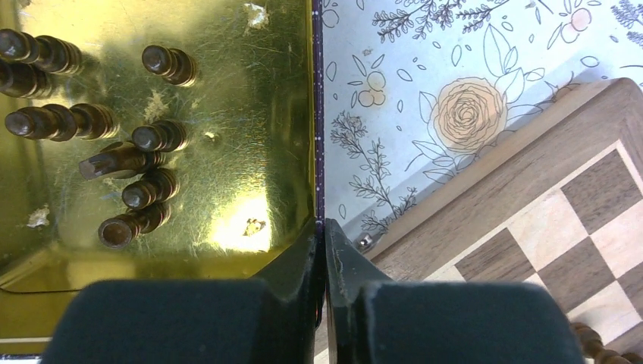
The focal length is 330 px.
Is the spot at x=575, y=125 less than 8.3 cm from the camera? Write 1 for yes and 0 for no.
0

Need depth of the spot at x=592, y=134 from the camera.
~14.9 cm

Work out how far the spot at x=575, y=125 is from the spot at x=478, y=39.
~6.1 cm

